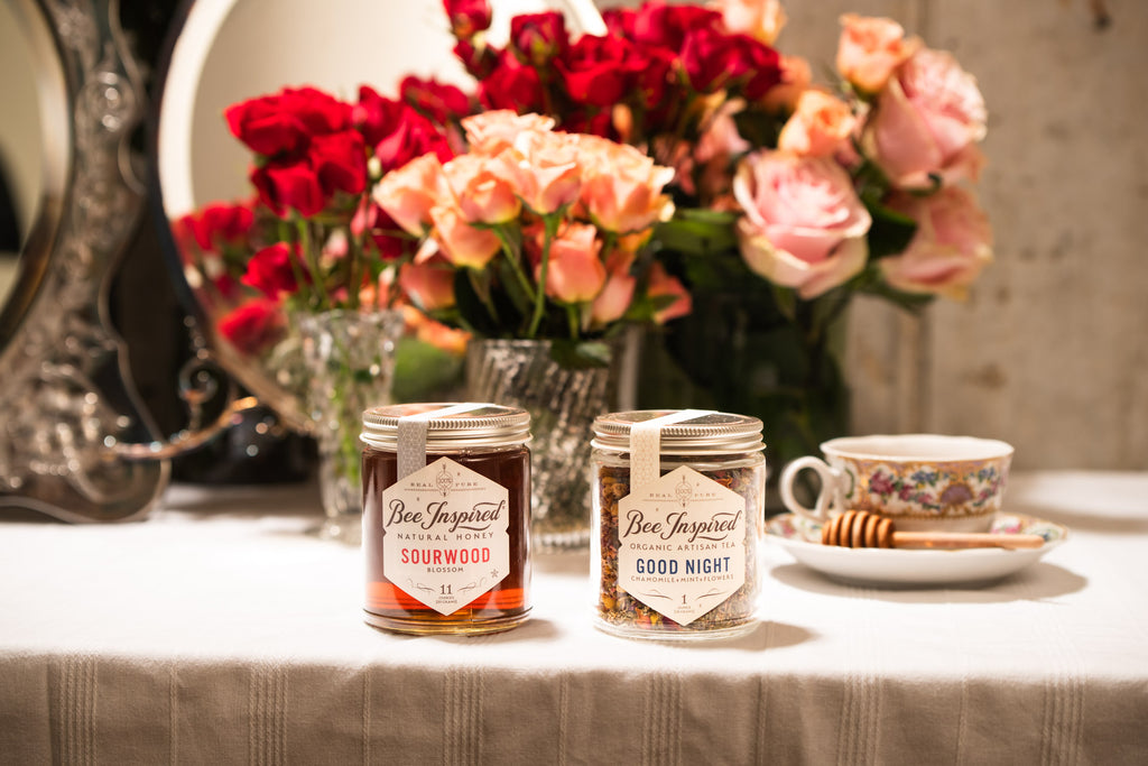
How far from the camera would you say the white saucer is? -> ~81.2 cm
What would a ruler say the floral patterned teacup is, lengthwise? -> ~11.1 cm
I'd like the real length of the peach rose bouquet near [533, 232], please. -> ~16.3 cm
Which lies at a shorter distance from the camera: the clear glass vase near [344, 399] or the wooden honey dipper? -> The wooden honey dipper
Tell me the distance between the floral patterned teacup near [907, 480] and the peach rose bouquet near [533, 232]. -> ~22.4 cm
